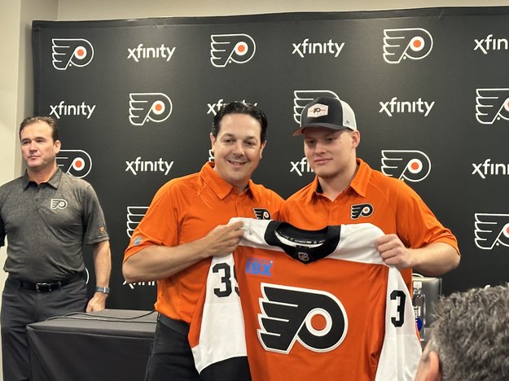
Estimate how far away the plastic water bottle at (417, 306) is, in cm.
363.5
